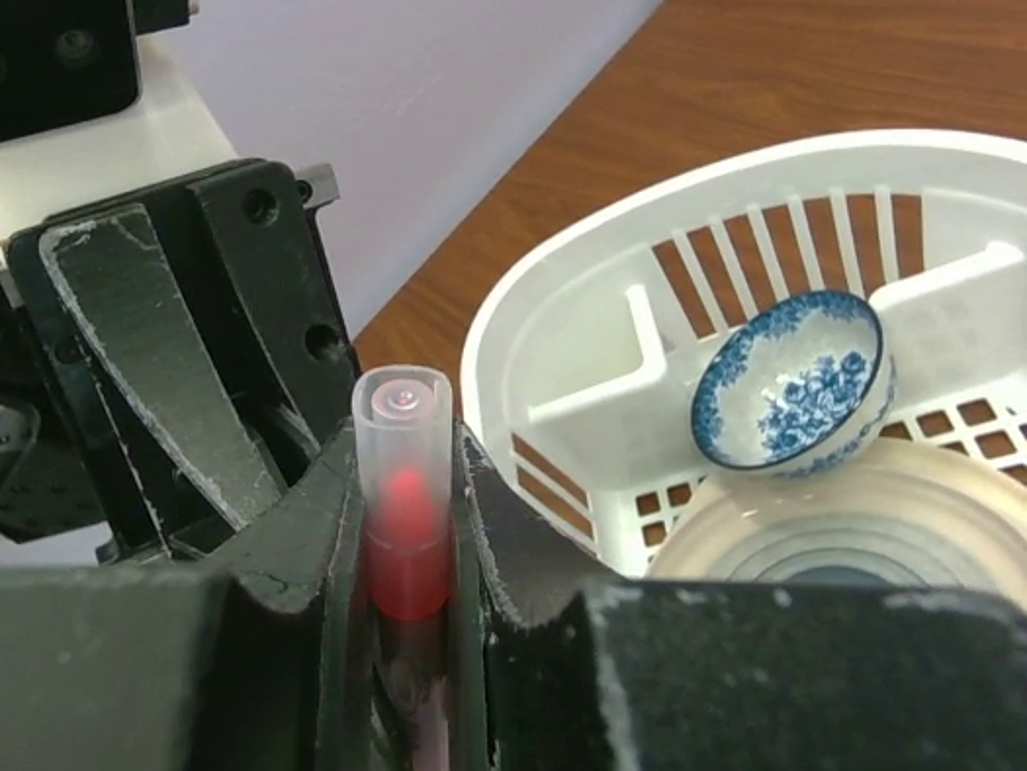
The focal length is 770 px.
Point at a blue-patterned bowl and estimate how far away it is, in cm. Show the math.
Pixel: (795, 396)
Opposite edges: (691, 424), (890, 358)
Size in pixels = sqrt((890 - 691)^2 + (424 - 358)^2) = 210 px
Real size ≈ 11.7 cm
Depth = focal length * real size / size in pixels = 770 * 11.7 / 210 = 42.9 cm
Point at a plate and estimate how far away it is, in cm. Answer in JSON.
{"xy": [916, 513], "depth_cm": 39.1}
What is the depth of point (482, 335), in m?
0.46
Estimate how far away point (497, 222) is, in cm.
76.3
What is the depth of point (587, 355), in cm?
50.3
